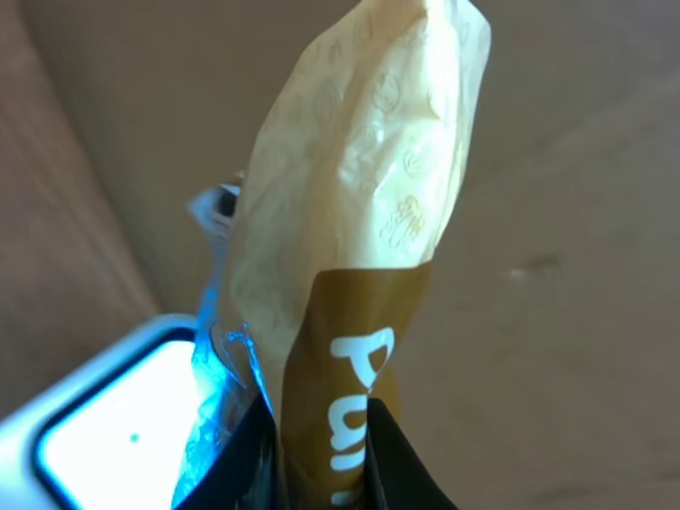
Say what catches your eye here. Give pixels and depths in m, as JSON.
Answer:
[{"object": "white scanner", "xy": [111, 427], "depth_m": 0.189}, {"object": "cream-and-brown pouch", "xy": [366, 170], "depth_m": 0.070}]

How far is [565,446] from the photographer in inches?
8.20

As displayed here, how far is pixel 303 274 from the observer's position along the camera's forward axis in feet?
0.248

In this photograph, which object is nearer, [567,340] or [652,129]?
[652,129]

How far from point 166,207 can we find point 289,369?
266 mm

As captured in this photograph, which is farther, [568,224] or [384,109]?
[568,224]

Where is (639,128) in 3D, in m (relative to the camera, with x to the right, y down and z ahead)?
(0.113, -0.048, 0.175)

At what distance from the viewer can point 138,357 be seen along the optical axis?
203mm

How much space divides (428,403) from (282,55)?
200 millimetres

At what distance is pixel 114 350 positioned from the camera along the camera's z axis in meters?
0.199

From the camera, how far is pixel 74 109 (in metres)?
0.339

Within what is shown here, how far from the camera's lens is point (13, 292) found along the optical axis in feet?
0.821

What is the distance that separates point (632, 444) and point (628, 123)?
13.1 cm

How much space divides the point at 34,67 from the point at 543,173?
0.357 meters

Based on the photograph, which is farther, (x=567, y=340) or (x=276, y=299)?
(x=567, y=340)

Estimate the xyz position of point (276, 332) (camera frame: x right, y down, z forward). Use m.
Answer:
(-0.011, 0.014, 0.081)

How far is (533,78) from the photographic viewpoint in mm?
189

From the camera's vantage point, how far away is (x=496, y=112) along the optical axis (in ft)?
0.652
